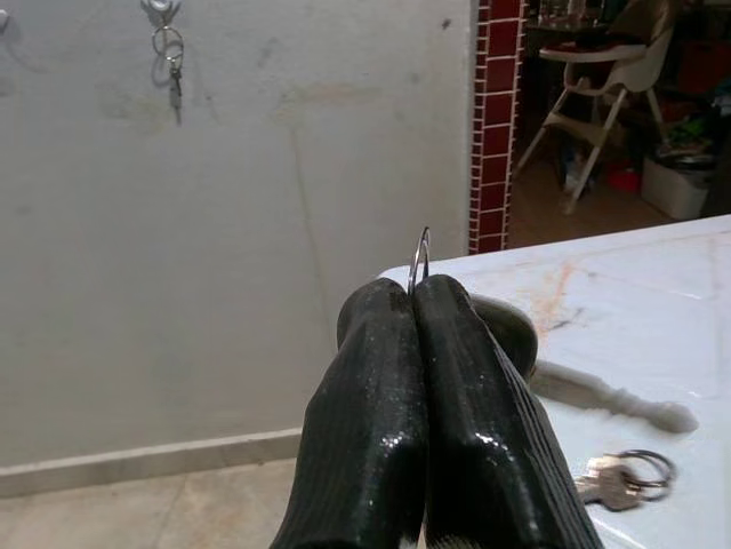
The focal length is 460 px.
- what depth is the white marble table seen at (x=640, y=286) at
Report lengths in inches.
- 14.7 in
- distance camera the point at (x=682, y=360)
Report lengths in inches.
- 11.8 in
- camera to the point at (x=304, y=303) distance pls
Report lengths in inches.
- 35.9 in
- How far back is the point at (x=491, y=276) relative to the point at (x=420, y=531), as seen by the camera (inches)?
- 13.2 in
- So which is further, the point at (x=441, y=343) or the point at (x=118, y=114)?
- The point at (x=118, y=114)
- Where along the depth axis is the point at (x=314, y=252), counting from the camera (inches)?
- 34.2 in
- how far between the point at (x=682, y=360) and the white marble table seen at (x=640, y=286)
Report lengths in inches.
- 3.4 in
